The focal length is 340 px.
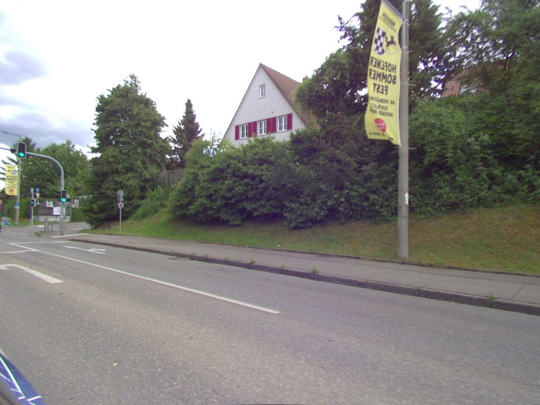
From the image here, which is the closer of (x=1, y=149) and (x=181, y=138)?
(x=1, y=149)

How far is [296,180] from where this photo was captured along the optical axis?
1402 cm

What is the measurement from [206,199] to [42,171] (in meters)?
43.7

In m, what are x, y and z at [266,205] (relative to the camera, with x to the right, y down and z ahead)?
(-0.16, 0.14, 14.87)

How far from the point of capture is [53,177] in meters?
49.6

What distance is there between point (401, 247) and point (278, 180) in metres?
5.82

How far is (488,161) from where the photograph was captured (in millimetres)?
11427

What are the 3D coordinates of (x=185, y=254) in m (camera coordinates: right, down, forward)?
(-2.99, 1.79, 11.88)

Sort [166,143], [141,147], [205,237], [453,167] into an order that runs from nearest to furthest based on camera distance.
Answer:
[453,167], [205,237], [141,147], [166,143]

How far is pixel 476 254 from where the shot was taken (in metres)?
8.72

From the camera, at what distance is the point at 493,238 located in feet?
29.4

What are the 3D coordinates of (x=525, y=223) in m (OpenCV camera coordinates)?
(6.88, 0.56, 9.00)

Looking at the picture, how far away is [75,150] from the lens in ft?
173

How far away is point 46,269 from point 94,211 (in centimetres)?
1995

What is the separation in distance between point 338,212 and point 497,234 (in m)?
5.55

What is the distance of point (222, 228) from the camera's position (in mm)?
16779

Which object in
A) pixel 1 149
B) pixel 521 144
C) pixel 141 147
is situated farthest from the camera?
pixel 141 147

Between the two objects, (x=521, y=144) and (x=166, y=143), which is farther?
(x=166, y=143)

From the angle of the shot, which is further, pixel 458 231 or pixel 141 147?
pixel 141 147

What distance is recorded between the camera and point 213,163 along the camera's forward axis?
54.0ft

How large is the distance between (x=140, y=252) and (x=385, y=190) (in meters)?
9.85

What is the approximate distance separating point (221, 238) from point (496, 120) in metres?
11.2

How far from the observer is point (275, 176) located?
50.6 feet
